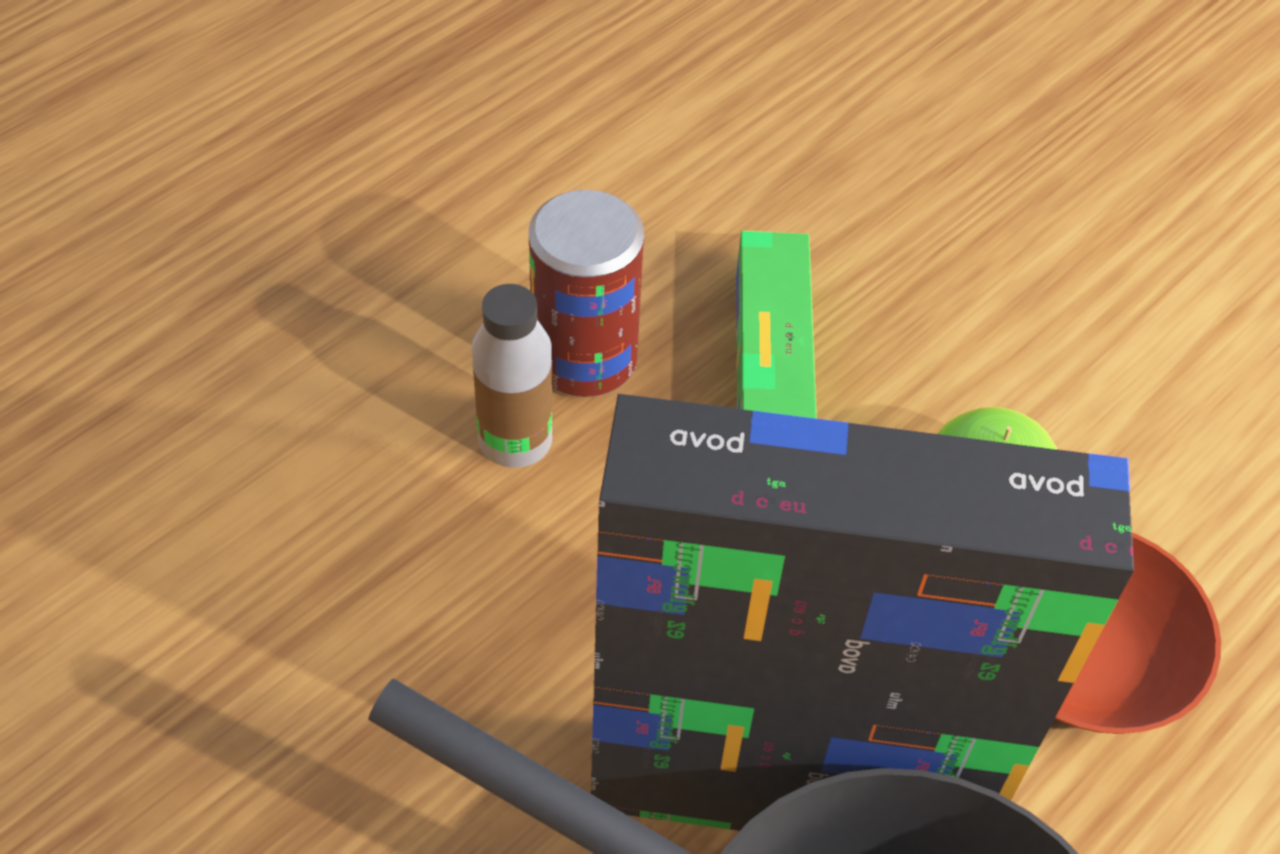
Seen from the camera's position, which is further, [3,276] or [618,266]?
[3,276]

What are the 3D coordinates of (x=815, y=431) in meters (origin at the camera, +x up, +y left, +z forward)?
(-0.002, -0.069, 0.655)

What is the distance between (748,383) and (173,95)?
0.48 m

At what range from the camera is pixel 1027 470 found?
648 mm

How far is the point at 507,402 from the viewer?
94.5 centimetres

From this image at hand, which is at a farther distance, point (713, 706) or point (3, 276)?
point (3, 276)

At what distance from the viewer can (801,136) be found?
3.841ft

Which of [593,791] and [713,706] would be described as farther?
[593,791]

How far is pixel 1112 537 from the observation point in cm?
63.1

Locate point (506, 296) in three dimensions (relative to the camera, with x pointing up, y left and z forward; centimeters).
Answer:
(7.1, 7.3, 91.3)

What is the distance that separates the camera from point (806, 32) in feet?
4.05

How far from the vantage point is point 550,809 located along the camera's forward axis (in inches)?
29.09

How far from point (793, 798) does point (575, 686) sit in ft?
0.62

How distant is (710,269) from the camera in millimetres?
1095

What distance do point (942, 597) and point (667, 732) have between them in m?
0.18

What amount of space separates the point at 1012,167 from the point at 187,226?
1.848 feet

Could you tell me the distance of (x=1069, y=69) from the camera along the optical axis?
1221mm
